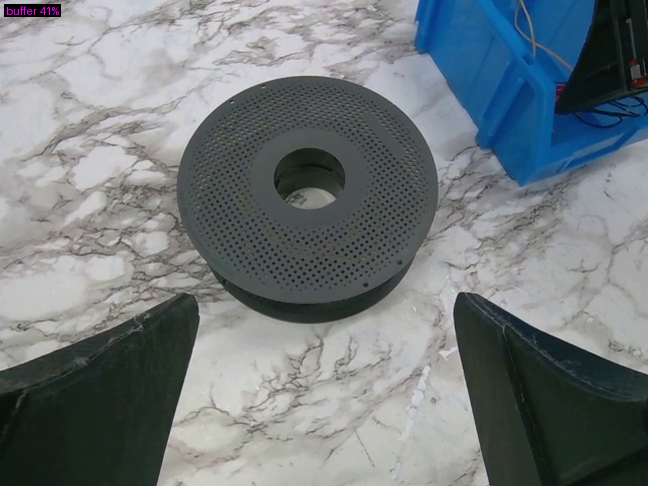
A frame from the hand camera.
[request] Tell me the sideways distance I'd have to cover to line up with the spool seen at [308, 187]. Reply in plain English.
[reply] Lining my fingers up with the spool seen at [308, 187] takes a sideways move of 29 mm to the left.
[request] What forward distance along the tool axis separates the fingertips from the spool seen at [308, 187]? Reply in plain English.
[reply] The approach depth from the fingertips to the spool seen at [308, 187] is about 223 mm.
